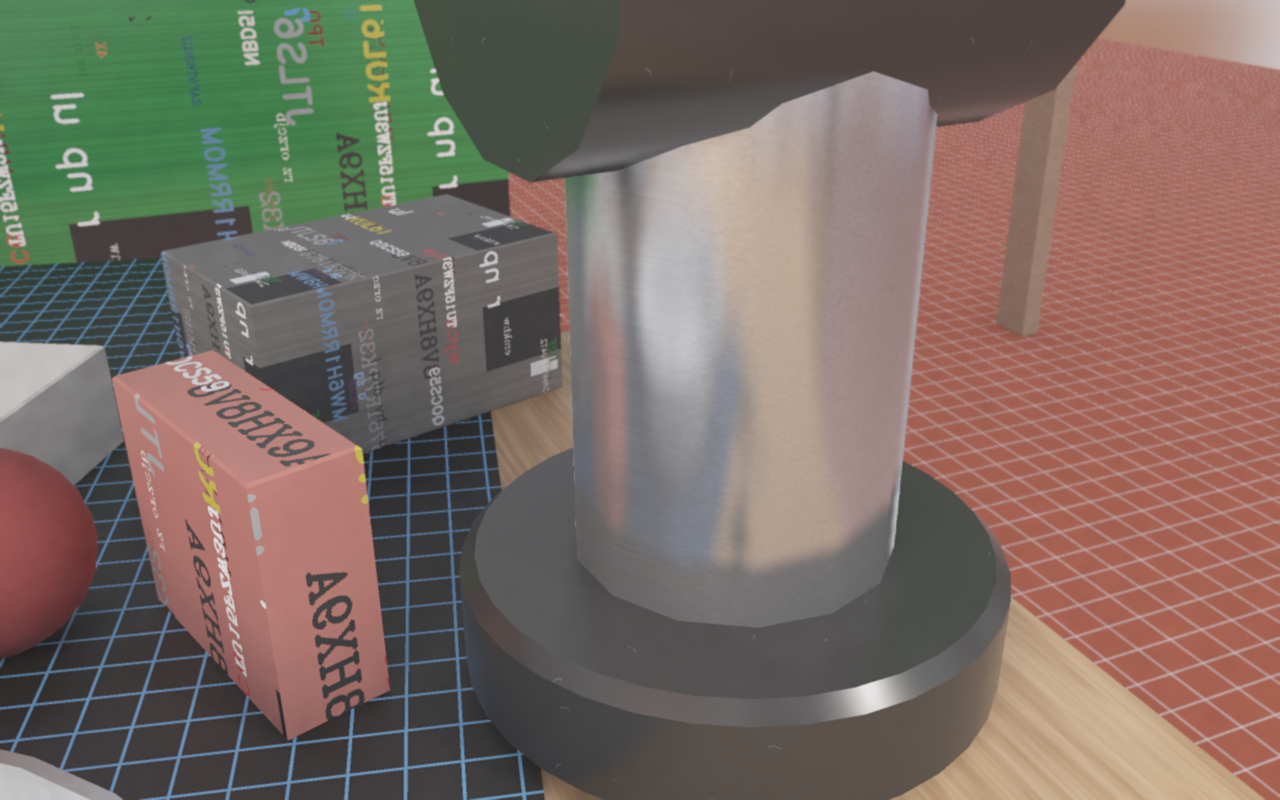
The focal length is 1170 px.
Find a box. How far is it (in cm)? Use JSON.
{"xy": [257, 536], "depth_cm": 26.0}
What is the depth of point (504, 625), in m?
0.270
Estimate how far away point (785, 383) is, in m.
0.243
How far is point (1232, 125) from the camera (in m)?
3.906
